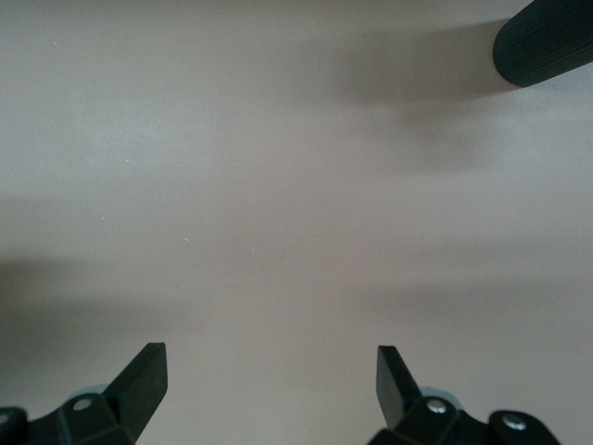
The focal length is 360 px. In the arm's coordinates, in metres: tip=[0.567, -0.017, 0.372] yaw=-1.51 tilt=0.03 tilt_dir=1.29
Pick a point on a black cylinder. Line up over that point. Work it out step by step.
Black cylinder: at (547, 41)
Where the gripper would land: (297, 237)
Gap right in the image ≈ 0.273 m
Gap up in the image ≈ 0.229 m
Image right, in the arm's axes = (cos(yaw), sin(yaw)) = (cos(-1.51), sin(-1.51)) = (0.061, -0.998)
Image up, in the arm's axes = (-sin(yaw), cos(yaw)) = (0.998, 0.061)
Move = gap right · image right + gap up · image up = 0.273 · (0.061, -0.998) + 0.229 · (0.998, 0.061) = (0.245, -0.258) m
New position = tip + move = (0.567, -0.017) + (0.245, -0.258) = (0.812, -0.275) m
Length of the move = √(0.245² + (-0.258)²) = 0.356 m
Lined up to begin with (within 0.02 m)? 0.356 ≥ 0.02, so no
